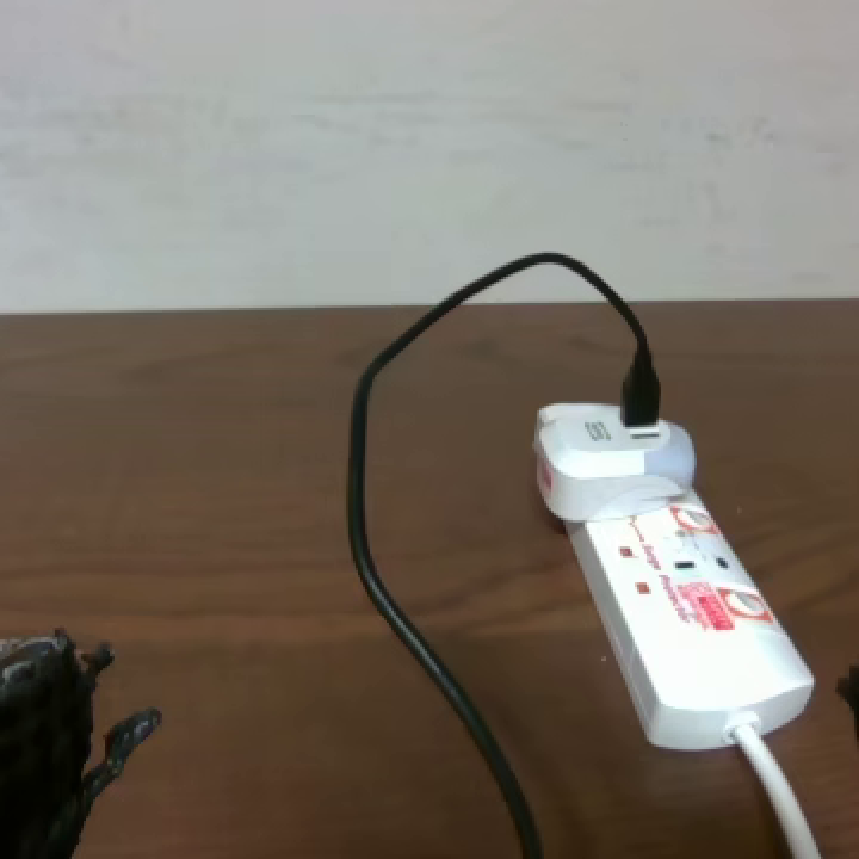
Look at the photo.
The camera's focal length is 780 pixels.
Query: If the robot turned its wrist camera as little as possible so that the white adapter at [600, 454] just slipped out of view, would it turn right or left? Format: JSON
Result: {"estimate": "left"}
Query: If a grasp were aimed at the exact centre of this view, on which side of the gripper would the white adapter at [600, 454] be, left or right? Format: JSON
Result: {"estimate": "right"}
